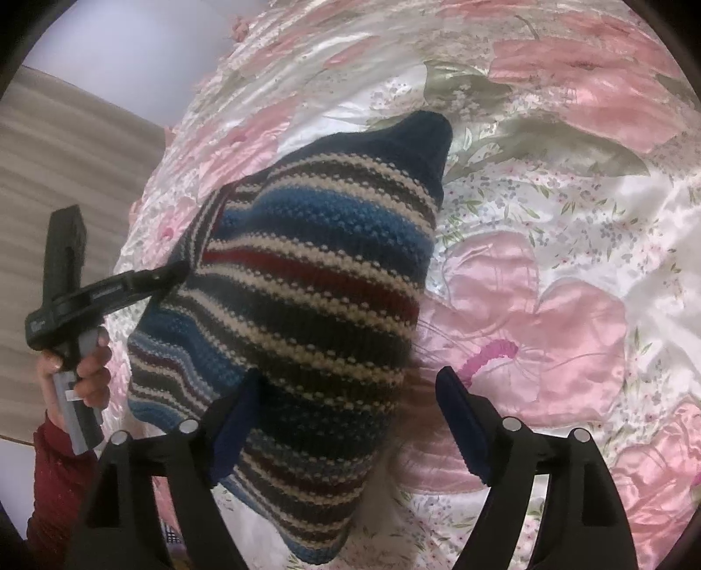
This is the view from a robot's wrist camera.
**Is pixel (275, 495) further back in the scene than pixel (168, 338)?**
No

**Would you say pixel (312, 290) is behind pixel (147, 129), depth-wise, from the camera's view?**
No

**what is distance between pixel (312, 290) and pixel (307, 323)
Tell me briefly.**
Straight-line distance, pixel (312, 290) to pixel (307, 323): 1.4 cm.

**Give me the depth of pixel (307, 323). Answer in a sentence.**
Pixel (307, 323) lies at roughly 11.2 cm from the camera.

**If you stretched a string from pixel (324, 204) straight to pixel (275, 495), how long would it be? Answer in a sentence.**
Pixel (324, 204) and pixel (275, 495) sit about 14.9 cm from each other.

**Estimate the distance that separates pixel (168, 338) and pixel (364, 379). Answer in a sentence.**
From pixel (168, 338) to pixel (364, 379) it is 17.3 cm.

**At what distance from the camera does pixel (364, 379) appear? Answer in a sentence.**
The camera sees pixel (364, 379) at a depth of 11.2 cm.

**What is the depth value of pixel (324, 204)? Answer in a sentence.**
The range from the camera to pixel (324, 204) is 11.6 cm.

